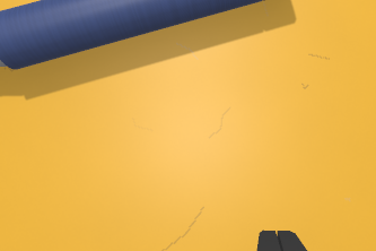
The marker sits 8 centimeters from the gripper's fingertips.
